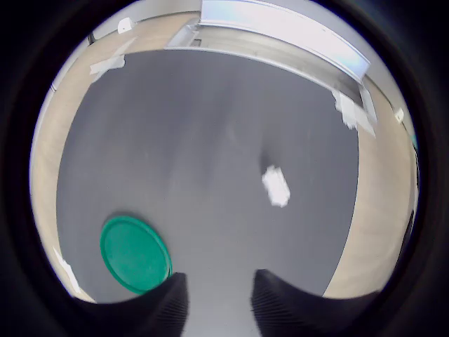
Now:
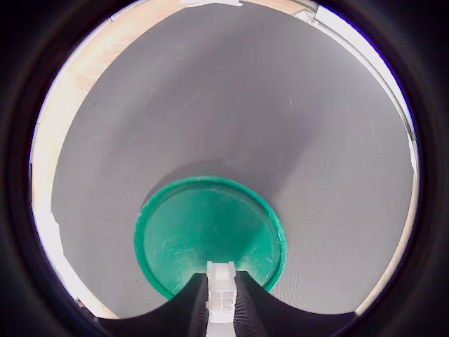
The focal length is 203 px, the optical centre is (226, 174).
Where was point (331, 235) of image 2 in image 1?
[198, 236]
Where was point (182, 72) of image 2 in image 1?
[93, 158]
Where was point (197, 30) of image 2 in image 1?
[95, 116]
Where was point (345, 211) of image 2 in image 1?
[204, 217]
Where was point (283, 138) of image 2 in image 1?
[143, 184]
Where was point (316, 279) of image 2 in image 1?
[206, 269]
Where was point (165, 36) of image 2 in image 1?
[81, 126]
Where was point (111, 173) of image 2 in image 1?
[83, 225]
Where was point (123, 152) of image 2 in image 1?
[84, 213]
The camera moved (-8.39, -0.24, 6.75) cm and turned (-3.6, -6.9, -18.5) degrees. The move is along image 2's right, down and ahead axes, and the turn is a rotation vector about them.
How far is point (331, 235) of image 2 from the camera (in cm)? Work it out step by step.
In image 1: (198, 236)
Lens distortion: too large to triangulate
Estimated depth ≈ 10.0 cm
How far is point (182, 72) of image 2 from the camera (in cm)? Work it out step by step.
In image 1: (93, 158)
Lens distortion: too large to triangulate
Estimated depth ≈ 11.4 cm
